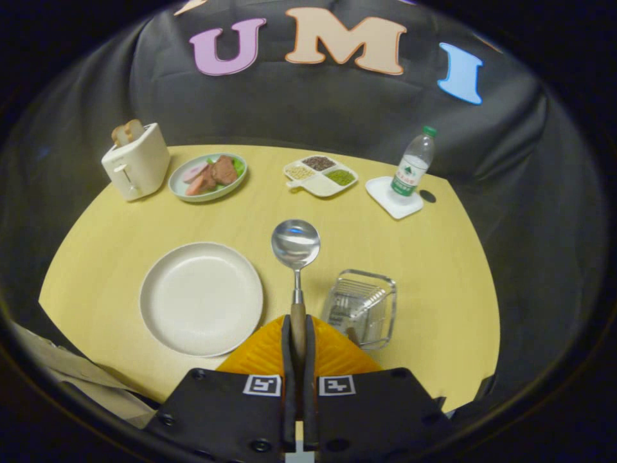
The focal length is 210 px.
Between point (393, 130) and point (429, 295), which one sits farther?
point (393, 130)

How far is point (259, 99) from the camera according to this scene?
1.779 ft

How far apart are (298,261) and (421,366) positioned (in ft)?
1.041

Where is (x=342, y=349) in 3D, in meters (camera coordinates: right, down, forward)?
(0.019, 0.071, 0.094)

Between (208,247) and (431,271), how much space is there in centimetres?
43.7

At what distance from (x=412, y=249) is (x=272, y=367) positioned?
1.342ft

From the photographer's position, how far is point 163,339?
22.6cm

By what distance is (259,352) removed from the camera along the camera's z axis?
9.0 cm

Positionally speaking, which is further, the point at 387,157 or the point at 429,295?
the point at 387,157

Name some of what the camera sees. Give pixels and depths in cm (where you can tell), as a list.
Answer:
- plate (202,297): 30.0 cm
- worktop (413,257): 39.4 cm
- wire cutlery holder (361,307)
- spoon (296,247): 19.4 cm

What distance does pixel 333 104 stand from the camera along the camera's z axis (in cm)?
53.1

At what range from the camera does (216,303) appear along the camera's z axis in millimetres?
297

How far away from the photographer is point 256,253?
1.237 ft

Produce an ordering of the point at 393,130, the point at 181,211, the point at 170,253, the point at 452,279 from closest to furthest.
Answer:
the point at 170,253 → the point at 452,279 → the point at 181,211 → the point at 393,130

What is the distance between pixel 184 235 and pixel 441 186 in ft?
2.410

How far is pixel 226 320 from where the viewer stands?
28.0 cm

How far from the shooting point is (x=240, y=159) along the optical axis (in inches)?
20.93

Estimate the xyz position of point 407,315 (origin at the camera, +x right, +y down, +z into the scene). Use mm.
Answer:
(177, 167, 315)
